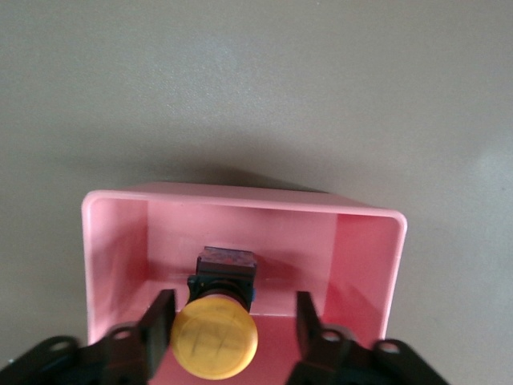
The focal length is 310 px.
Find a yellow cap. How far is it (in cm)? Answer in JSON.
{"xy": [214, 336], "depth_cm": 13.3}
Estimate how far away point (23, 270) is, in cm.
20.6
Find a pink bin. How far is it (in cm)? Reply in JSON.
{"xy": [330, 246], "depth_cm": 21.7}
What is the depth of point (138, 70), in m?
0.19
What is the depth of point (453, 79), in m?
0.20
